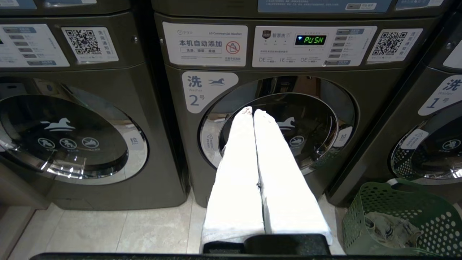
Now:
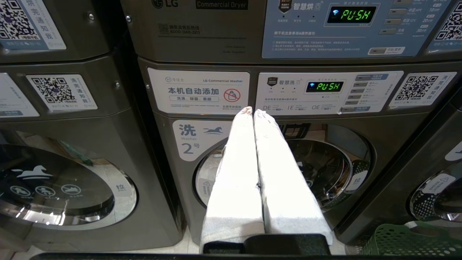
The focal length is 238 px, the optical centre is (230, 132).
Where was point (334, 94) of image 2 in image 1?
[318, 47]
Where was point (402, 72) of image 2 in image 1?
[376, 27]
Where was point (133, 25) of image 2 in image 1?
out of view
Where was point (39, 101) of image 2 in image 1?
[70, 52]
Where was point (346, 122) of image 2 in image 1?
[330, 76]
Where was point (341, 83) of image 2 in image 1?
[324, 36]
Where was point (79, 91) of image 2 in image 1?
[104, 43]
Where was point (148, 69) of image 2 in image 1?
[163, 23]
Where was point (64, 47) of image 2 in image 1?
[95, 2]
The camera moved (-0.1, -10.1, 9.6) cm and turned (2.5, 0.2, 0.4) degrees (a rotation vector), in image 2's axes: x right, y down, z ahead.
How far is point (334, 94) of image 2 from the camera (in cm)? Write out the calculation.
Match in image 1: (318, 47)
Lens distortion: small
Corrected for the turn = (318, 47) rotated by (-2.5, -0.2, -0.4) degrees = (315, 58)
Shift in y = 58 - 94 = -36 px
Pixels from centre = 58 - 132 = -74 px
Depth = (focal length * move down - pixels from centre * move ahead) / shift = (238 * (-10.1) - (-74) * 9.6) / (-36) = (-2403.8 - (-710.4)) / (-36) = -1693.4 / (-36) = 47.0 cm
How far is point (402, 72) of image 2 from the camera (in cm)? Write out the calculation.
Match in image 1: (376, 27)
Lens distortion: small
Corrected for the turn = (376, 27) rotated by (-2.5, -0.2, -0.4) degrees = (372, 38)
Shift in y = 38 - 72 = -34 px
Pixels from centre = 38 - 132 = -94 px
Depth = (focal length * move down - pixels from centre * move ahead) / shift = (238 * (-10.1) - (-94) * 9.6) / (-34) = (-2403.8 - (-902.4)) / (-34) = -1501.4 / (-34) = 44.2 cm
